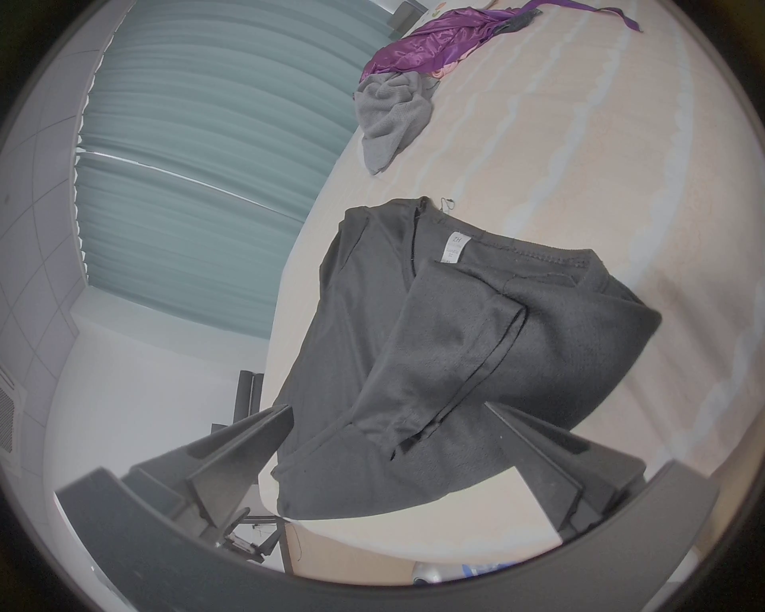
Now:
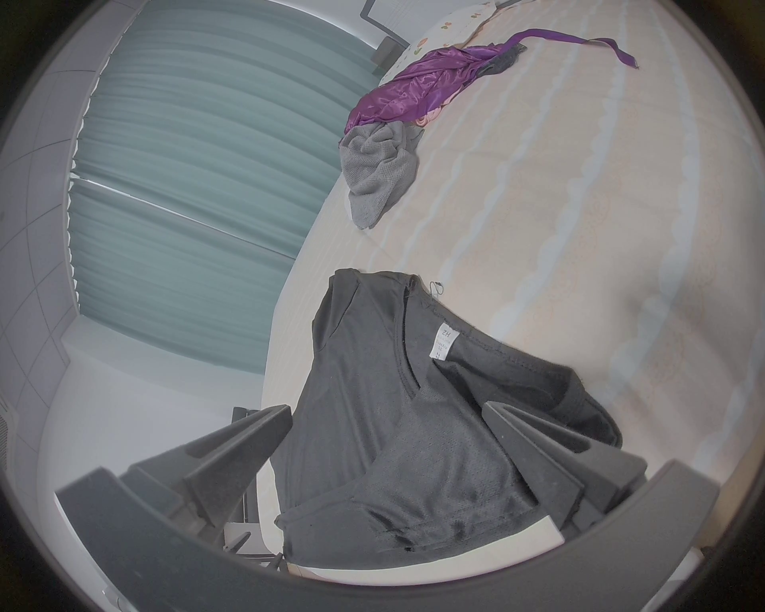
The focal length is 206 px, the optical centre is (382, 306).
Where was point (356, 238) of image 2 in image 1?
[367, 182]
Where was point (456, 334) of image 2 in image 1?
[467, 238]
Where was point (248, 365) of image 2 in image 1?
[256, 329]
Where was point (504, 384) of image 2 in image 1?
[519, 277]
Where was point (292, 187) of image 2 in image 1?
[304, 149]
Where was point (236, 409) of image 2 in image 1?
[242, 372]
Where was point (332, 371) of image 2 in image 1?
[337, 306]
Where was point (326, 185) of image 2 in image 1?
[340, 147]
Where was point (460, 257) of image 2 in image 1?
[472, 175]
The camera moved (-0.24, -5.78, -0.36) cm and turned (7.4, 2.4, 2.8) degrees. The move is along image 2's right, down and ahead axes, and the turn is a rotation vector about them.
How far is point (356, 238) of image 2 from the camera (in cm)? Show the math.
Match in image 1: (367, 182)
Lens distortion: too large to triangulate
Depth ≈ 42.5 cm
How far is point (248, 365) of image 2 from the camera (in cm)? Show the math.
Match in image 1: (256, 329)
Lens distortion: too large to triangulate
Depth ≈ 216.8 cm
